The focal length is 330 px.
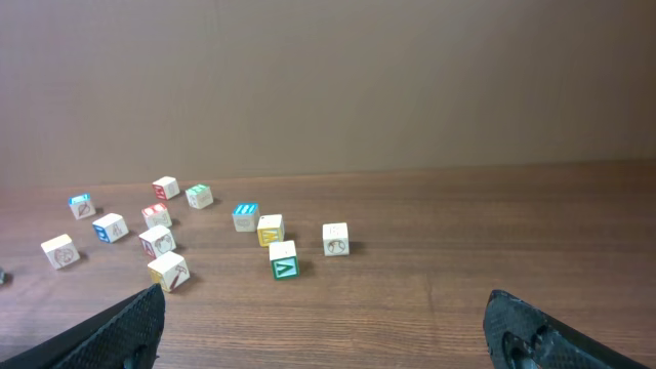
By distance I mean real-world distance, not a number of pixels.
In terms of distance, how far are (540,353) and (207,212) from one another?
20.54 inches

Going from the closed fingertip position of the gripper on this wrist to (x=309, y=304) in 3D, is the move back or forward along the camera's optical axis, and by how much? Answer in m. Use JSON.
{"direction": "forward", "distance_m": 0.243}

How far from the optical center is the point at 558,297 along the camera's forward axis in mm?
316

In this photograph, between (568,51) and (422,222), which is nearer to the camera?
(422,222)

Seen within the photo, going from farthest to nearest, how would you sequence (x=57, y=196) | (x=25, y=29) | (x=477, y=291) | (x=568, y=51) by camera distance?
(x=57, y=196) > (x=25, y=29) > (x=568, y=51) > (x=477, y=291)

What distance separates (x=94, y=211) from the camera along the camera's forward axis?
0.57m

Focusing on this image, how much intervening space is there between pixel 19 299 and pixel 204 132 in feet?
1.17

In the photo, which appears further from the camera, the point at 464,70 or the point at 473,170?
the point at 473,170

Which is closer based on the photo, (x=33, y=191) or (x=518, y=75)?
(x=518, y=75)

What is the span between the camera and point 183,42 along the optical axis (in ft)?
1.81

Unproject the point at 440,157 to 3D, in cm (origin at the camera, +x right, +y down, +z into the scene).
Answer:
(20.9, -4.7, 60.2)

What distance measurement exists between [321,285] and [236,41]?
16.33 inches

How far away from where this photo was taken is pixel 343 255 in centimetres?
40.6

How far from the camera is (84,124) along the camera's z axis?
63.4 centimetres

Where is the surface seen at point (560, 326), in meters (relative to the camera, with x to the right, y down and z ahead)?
(0.050, 0.031, 0.070)

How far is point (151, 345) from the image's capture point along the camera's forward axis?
88mm

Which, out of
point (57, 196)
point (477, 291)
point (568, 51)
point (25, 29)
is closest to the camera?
point (477, 291)

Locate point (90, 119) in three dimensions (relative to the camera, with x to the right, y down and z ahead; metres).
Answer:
(-0.447, -0.122, 0.628)

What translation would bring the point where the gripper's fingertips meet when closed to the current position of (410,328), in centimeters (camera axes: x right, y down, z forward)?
(7.8, 9.7, 20.6)

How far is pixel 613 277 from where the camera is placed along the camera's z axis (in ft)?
1.09

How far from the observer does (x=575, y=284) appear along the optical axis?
1.082ft

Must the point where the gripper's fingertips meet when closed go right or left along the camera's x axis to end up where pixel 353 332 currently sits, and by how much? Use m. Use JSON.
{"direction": "right", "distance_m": 0.026}

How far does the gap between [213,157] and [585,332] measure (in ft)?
1.95

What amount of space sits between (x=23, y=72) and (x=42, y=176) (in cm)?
21.8

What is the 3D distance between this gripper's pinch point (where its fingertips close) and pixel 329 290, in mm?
271

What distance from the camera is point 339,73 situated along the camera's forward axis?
55.3 centimetres

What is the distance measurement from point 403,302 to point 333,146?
343 millimetres
